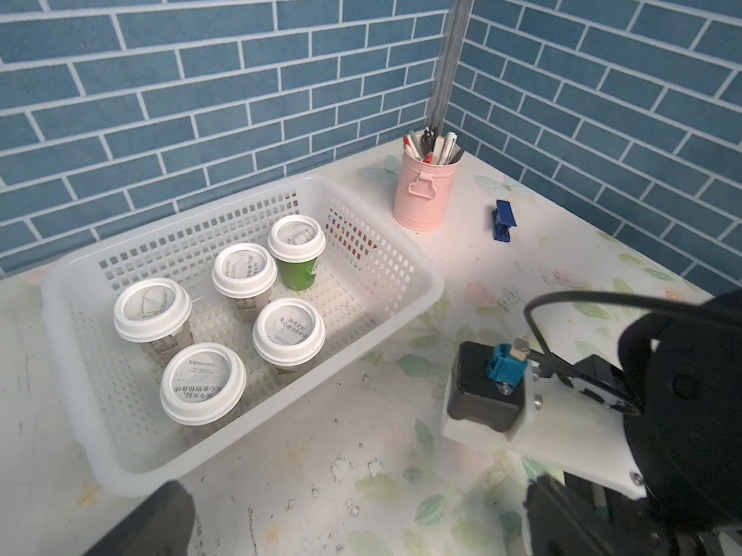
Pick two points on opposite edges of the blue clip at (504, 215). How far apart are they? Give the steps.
Real size: about 7.6 cm
Edge pixels: (504, 200), (504, 242)
Size in the image = 242 - 200 = 42 px
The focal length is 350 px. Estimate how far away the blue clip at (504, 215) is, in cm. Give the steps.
Depth = focal length * real size / size in the image = 350 * 7.6 / 42 = 63.3 cm
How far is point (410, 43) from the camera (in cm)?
73.6
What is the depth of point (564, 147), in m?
0.715
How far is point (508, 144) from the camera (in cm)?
80.3
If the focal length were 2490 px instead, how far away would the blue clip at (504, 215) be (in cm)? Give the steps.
Depth = focal length * real size / size in the image = 2490 * 7.6 / 42 = 450.6 cm
